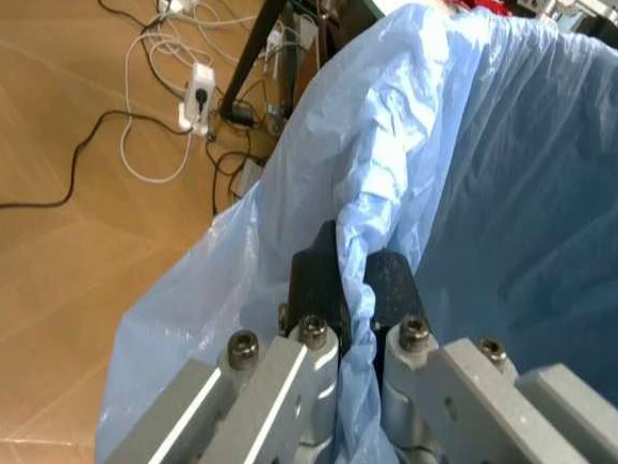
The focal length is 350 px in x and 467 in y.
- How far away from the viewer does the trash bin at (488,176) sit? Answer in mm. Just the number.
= 189
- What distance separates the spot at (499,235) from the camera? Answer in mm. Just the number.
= 206
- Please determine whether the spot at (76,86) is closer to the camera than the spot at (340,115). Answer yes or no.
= No
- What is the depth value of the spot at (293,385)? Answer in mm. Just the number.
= 76
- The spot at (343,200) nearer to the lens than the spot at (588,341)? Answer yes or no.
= Yes
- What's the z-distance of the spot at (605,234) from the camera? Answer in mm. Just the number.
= 182
